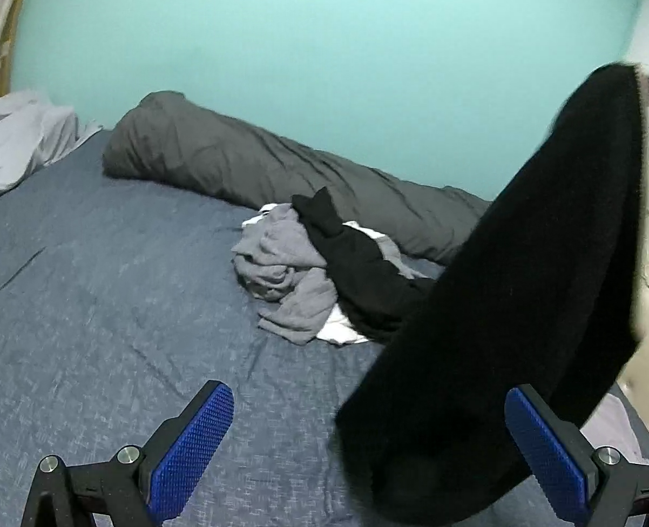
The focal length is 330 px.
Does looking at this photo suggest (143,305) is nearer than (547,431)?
No

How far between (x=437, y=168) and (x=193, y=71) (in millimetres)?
1051

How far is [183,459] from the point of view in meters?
0.07

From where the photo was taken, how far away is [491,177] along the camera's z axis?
1285 millimetres

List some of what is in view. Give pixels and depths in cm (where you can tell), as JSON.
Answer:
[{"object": "black garment", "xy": [502, 322]}, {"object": "bed", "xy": [97, 322], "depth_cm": 47.2}]

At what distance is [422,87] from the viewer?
1.11 meters

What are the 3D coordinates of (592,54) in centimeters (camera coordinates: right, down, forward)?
(118.3, -102.7, 93.0)

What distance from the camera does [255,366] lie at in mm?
534

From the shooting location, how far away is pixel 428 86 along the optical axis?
1103 mm

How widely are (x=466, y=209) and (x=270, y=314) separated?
35.47 inches

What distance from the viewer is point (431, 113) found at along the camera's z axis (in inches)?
45.63

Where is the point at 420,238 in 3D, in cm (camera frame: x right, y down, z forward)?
(31.5, -8.4, 106.9)

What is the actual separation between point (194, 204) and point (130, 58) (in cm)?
77.4

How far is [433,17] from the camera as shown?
3.129ft

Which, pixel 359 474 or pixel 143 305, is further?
pixel 143 305

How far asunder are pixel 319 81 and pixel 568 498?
128.0 cm

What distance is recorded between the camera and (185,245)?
2.438 ft

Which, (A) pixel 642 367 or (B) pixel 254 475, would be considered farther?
(A) pixel 642 367
